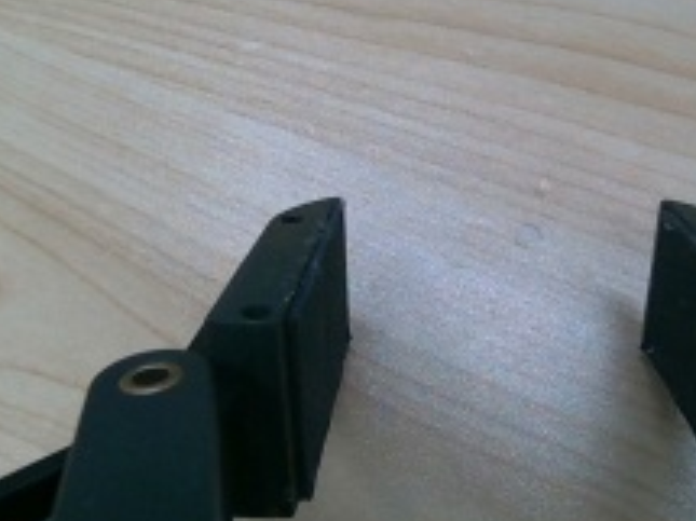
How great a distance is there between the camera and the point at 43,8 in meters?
0.153

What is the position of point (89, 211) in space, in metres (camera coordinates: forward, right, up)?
(0.129, -0.044, 0.009)

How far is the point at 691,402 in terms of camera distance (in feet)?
0.269

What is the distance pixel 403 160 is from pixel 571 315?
1.61 inches

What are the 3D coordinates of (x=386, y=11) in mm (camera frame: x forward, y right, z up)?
(144, 8, 52)

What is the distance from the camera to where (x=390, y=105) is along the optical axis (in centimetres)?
13.3

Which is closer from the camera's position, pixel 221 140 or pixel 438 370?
pixel 438 370

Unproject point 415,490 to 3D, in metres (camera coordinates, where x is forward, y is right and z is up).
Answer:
(0.101, 0.010, -0.033)

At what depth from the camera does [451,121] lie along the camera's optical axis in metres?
0.129

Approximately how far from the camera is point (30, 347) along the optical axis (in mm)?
118

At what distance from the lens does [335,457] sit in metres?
0.104

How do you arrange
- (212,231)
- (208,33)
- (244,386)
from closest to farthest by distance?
(244,386), (212,231), (208,33)

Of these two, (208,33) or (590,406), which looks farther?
(208,33)

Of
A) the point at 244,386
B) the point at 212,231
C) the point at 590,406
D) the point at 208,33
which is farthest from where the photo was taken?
the point at 208,33

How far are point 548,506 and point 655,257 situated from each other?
38 mm

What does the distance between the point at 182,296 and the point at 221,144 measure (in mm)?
30

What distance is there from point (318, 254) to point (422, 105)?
2.28 inches

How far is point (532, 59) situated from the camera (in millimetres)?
135

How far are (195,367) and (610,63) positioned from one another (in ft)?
0.339

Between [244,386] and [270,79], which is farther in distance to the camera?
[270,79]

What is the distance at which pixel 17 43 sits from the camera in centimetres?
14.9

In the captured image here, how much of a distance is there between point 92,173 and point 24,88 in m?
0.026

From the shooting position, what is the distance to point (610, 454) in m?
0.099
